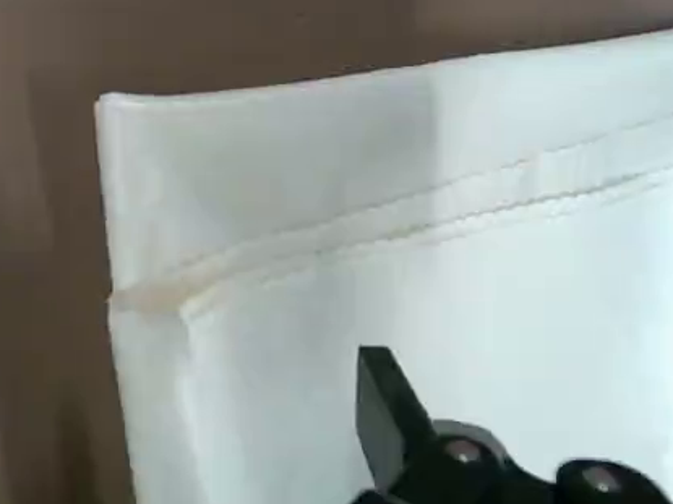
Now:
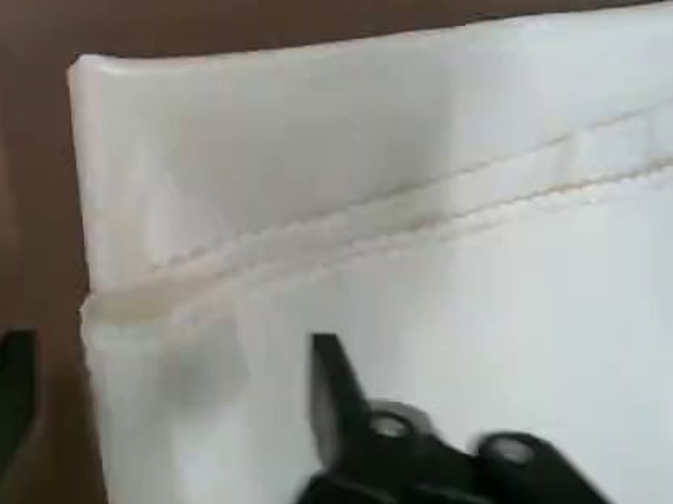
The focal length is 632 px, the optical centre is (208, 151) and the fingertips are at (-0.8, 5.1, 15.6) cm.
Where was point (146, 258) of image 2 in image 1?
[160, 261]
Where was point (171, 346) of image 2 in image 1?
[182, 334]
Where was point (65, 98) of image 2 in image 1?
[92, 126]
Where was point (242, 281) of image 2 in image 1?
[245, 279]
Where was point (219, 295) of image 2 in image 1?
[224, 292]
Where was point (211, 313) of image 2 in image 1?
[218, 306]
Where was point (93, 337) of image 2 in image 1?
[117, 323]
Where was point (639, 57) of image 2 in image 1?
[595, 88]
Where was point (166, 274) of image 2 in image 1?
[177, 275]
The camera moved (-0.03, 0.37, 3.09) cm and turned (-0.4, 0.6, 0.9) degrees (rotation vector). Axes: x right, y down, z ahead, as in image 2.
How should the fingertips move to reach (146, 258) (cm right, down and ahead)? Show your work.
Same point in image 1: (160, 261)
Lens distortion: small
Corrected for the turn = (160, 261) rotated by (0.4, -0.6, -0.9) degrees = (155, 257)
Disparity in x = 155 - 146 = 9 px, too small to triangulate
Estimated depth ≈ 17.0 cm
Right of the camera = (x - centre x) * depth / focal length = (146 - 208) * 17.0 / 632 = -1.7 cm
Down from the camera = (y - centre y) * depth / focal length = (258 - 151) * 17.0 / 632 = 2.9 cm
From the fingertips = (right, down, depth) - fingertips = (-1.7, 2.9, 17.0) - (-0.8, 5.1, 15.6) = (-0.9, -2.2, 1.4) cm
Between the fingers? no
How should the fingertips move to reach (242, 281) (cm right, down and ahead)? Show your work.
Same point in image 1: (245, 279)
Lens distortion: small
Corrected for the turn = (245, 279) rotated by (0.4, -0.6, -0.9) degrees = (240, 274)
Disparity in y = 274 - 281 = -7 px, too small to triangulate
Estimated depth ≈ 17.6 cm
Right of the camera = (x - centre x) * depth / focal length = (242 - 208) * 17.6 / 632 = 0.9 cm
Down from the camera = (y - centre y) * depth / focal length = (281 - 151) * 17.6 / 632 = 3.6 cm
From the fingertips = (right, down, depth) - fingertips = (0.9, 3.6, 17.6) - (-0.8, 5.1, 15.6) = (1.7, -1.5, 2.0) cm
Between the fingers? no
